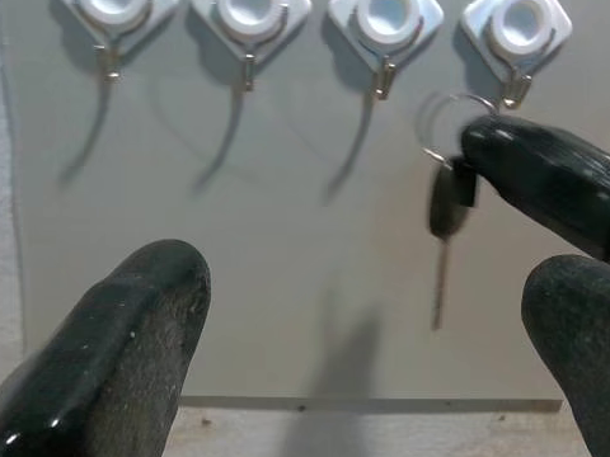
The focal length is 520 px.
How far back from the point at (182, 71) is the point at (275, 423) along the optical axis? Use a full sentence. Relative to the point at (182, 71), the point at (275, 423) is further back by 43 mm.
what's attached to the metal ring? a key with a dark head
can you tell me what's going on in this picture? a gripper with black fingers is by a key on a ring, in front of a pale board with a row of white hooks along the top.
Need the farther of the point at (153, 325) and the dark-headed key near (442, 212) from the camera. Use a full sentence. Between the point at (153, 325) and the dark-headed key near (442, 212), the more distant from the lens is the dark-headed key near (442, 212).
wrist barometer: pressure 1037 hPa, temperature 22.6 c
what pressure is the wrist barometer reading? 1037 hPa
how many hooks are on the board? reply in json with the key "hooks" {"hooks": 4}
